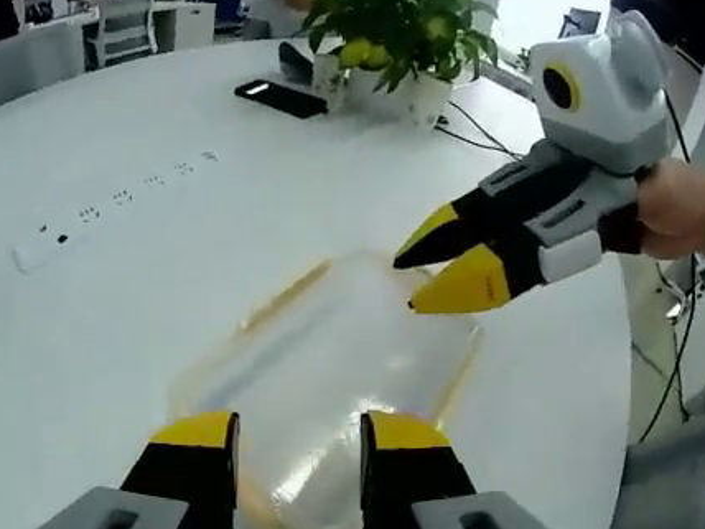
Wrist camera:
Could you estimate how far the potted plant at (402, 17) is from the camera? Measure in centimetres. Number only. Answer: 45.1
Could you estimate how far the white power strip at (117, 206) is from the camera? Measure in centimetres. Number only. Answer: 29.2
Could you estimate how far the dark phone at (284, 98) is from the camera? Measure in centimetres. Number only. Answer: 56.4
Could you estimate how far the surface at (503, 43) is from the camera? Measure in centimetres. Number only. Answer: 333.6
